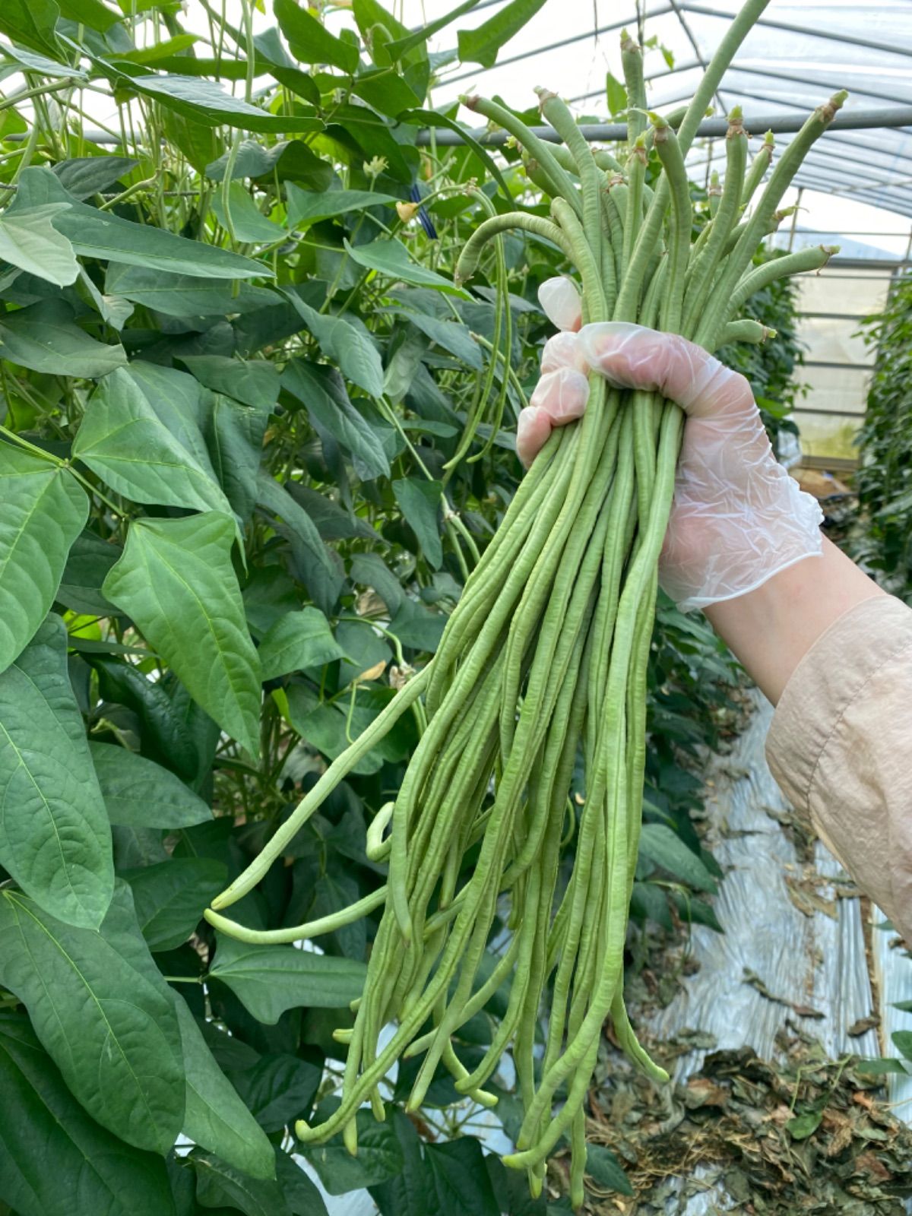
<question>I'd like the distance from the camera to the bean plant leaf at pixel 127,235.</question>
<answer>around 60.5 cm</answer>
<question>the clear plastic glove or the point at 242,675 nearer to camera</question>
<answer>the point at 242,675</answer>
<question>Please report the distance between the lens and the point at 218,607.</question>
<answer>around 57.2 cm</answer>
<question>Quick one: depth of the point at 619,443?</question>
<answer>around 54.9 cm</answer>
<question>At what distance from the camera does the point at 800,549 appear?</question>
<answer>around 67.1 cm</answer>
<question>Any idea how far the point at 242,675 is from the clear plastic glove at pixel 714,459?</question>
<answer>around 25.0 cm</answer>
